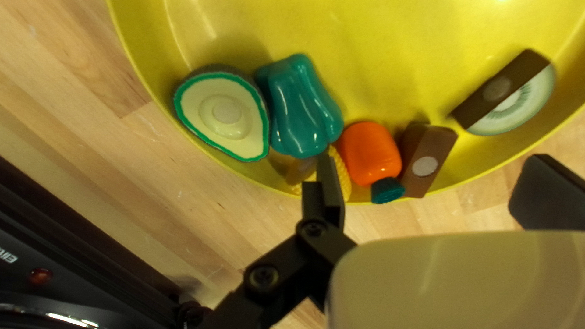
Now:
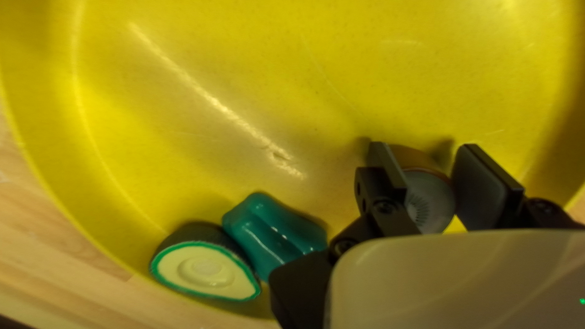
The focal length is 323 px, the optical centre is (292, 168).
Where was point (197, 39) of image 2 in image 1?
out of view
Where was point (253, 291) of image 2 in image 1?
[260, 152]
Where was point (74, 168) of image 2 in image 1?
out of view
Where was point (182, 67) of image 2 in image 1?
out of view
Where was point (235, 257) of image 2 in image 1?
[262, 105]
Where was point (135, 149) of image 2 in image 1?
out of view
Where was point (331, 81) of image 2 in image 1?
out of view
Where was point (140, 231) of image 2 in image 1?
[166, 57]
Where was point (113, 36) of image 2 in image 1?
out of view
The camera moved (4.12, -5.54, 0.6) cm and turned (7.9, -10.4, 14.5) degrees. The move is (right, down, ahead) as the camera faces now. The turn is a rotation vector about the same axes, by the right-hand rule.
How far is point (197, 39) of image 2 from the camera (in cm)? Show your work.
In image 1: out of view, so can't triangulate
Depth ~ 13.3 cm
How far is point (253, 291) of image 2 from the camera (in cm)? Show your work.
In image 1: (260, 152)
Lens distortion: small
Without the rotation = (260, 152) rotated by (-7.9, 10.4, -14.5) degrees = (321, 197)
Shift in y = 197 - 291 = -94 px
Pixels from centre = 197 - 168 = 29 px
Depth = (focal length * move down - pixels from centre * move ahead) / shift = (323 * (-5.54) - 29 * 0.6) / (-94) = (-1789.42 - 17.4) / (-94) = -1806.82 / (-94) = 19.2 cm
